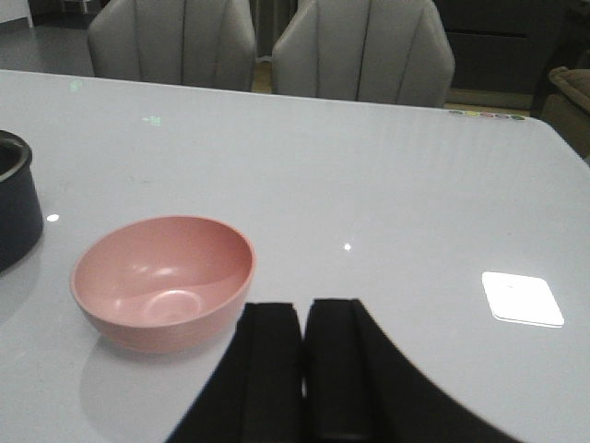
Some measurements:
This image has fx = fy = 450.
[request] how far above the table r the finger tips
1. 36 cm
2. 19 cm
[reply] 2. 19 cm
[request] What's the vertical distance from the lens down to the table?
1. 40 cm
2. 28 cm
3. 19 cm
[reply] 2. 28 cm
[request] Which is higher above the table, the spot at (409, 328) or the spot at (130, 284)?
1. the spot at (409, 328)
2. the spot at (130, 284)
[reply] 2. the spot at (130, 284)
